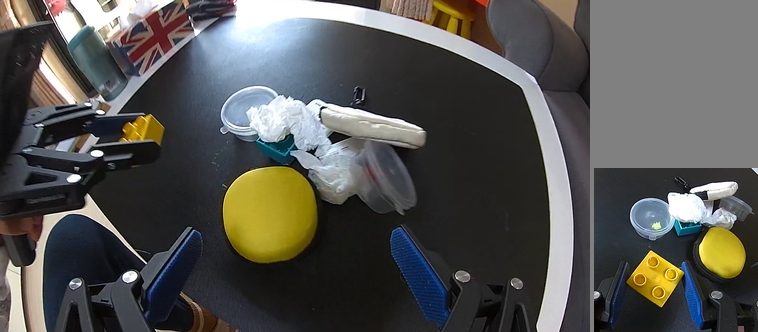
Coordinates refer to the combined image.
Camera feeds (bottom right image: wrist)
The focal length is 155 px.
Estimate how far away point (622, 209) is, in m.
0.236
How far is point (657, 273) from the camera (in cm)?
10.7
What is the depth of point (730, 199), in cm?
21.0
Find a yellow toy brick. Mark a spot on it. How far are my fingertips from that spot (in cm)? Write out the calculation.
Where the fingertips would meet: pixel (655, 268), depth ≈ 13.1 cm
Yellow toy brick: pixel (655, 281), depth ≈ 10.4 cm
Forward = object depth − fingertip depth = 10.4 − 13.1 = -2.7 cm
Right of the fingertips ≈ 0.0 cm
Down from the fingertips ≈ 0.2 cm
Distance = √(forward² + right² + down²) = √((-2.7)² + 0.0² + 0.2²) = 2.7 cm
